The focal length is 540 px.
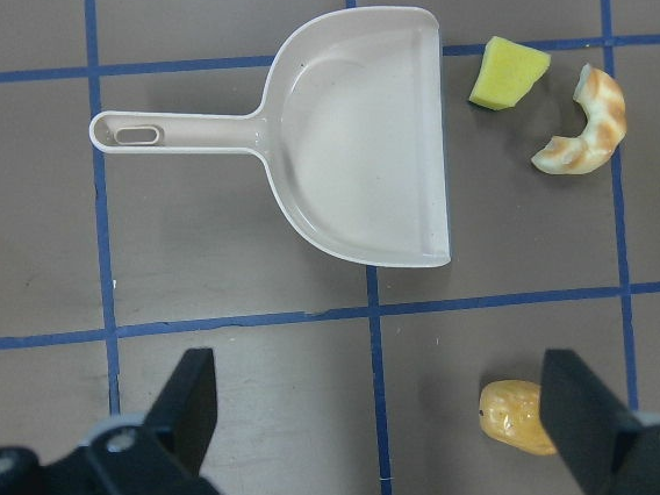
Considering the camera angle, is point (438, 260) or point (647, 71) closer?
point (438, 260)

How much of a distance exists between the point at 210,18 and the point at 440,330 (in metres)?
0.37

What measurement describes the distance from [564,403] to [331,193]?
0.39 meters

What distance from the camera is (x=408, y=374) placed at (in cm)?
49.6

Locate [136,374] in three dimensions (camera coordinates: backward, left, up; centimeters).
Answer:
(-48.0, 17.2, -11.3)

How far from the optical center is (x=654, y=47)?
543 millimetres

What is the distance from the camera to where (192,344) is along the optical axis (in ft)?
1.60

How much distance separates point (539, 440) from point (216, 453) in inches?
11.18

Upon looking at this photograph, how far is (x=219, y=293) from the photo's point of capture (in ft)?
1.62

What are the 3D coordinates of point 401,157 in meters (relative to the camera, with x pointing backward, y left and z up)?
(-0.509, -0.068, 0.086)

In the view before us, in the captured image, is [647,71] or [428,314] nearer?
[428,314]

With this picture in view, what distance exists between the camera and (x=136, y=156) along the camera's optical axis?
50.1 cm

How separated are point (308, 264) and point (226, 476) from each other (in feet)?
0.66

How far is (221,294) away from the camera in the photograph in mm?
493

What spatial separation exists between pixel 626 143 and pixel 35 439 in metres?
0.62

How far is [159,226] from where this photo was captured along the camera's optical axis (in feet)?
1.63

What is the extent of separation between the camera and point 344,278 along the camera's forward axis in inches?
19.77

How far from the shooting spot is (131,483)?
0.09m

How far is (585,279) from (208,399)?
1.529 feet

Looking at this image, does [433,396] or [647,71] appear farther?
[647,71]

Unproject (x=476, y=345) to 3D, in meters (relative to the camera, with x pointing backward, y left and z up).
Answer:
(-0.501, -0.137, -0.092)
